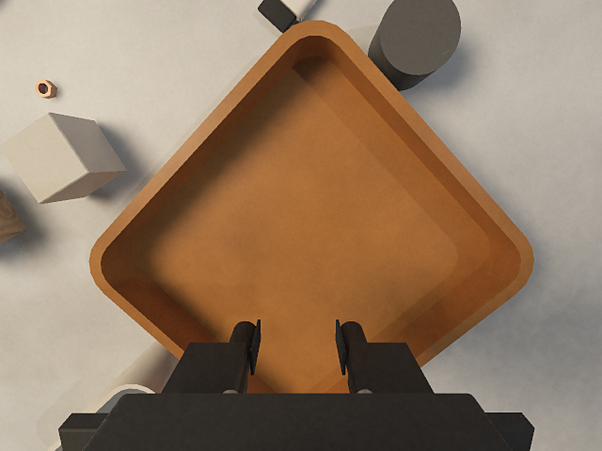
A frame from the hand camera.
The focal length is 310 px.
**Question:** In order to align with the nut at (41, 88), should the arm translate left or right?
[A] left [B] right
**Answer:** A

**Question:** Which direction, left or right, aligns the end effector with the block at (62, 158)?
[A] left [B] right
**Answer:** A

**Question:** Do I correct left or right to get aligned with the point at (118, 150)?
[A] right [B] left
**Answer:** B

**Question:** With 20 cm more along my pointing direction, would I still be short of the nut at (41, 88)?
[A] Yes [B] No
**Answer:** B

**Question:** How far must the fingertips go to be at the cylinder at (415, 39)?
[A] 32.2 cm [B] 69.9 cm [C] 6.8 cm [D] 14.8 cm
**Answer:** D

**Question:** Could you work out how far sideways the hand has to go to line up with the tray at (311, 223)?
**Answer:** 0.9 cm to the right

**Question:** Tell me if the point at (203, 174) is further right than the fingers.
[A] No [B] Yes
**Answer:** A

